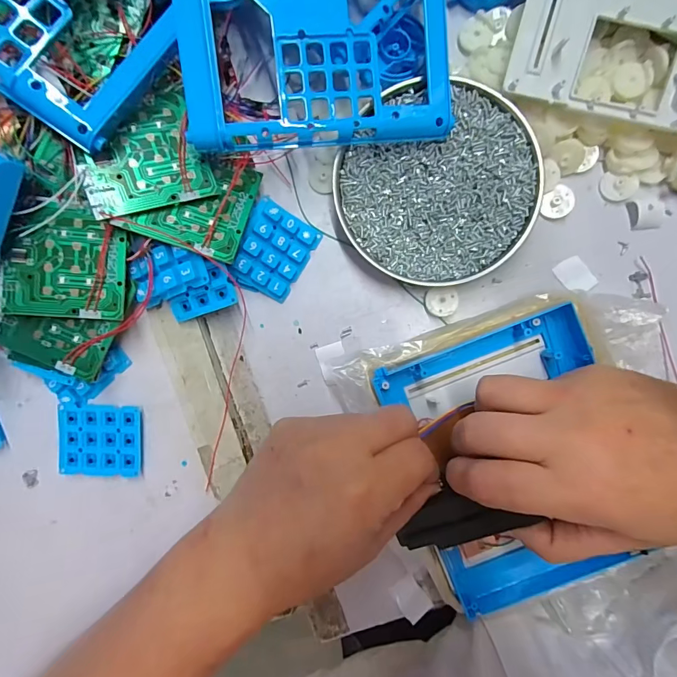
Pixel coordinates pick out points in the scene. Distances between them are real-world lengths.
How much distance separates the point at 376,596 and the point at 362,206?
283 millimetres

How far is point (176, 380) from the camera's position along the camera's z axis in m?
0.286

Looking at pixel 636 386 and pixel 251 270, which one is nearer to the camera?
pixel 636 386

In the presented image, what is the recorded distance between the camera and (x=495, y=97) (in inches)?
10.40

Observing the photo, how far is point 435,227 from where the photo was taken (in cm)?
28.1

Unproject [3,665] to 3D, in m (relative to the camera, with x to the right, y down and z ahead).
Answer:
(-0.250, 0.244, 0.297)

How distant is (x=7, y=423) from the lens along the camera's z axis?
29.5 centimetres

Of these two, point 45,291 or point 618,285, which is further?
point 618,285

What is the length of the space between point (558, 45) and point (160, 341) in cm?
33.2

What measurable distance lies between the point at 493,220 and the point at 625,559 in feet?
0.754

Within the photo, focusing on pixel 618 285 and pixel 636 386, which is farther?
pixel 618 285

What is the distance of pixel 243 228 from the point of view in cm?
26.4

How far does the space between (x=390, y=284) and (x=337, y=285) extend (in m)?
0.040

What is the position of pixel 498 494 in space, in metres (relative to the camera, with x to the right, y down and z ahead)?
(0.073, 0.071, 0.180)

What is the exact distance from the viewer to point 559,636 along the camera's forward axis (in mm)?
247

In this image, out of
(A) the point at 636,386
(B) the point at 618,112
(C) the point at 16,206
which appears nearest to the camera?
(A) the point at 636,386

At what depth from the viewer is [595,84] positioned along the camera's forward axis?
27.8cm

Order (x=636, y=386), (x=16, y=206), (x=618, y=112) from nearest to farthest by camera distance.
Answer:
(x=636, y=386) < (x=16, y=206) < (x=618, y=112)

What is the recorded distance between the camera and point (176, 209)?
0.828 ft

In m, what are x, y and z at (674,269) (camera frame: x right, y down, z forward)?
(0.242, -0.050, 0.286)

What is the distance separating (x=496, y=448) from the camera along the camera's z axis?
187mm

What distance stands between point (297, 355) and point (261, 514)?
0.131 m

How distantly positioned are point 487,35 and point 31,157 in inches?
12.27
